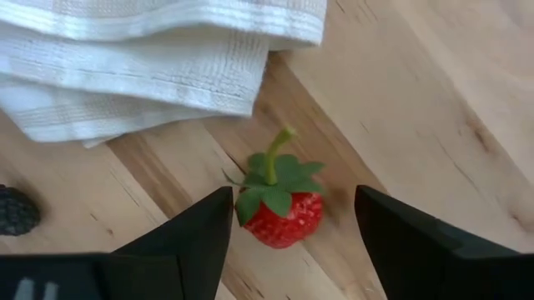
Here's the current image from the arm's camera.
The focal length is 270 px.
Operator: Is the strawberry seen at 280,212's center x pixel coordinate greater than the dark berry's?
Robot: yes
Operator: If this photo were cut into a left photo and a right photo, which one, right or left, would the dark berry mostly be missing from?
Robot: right
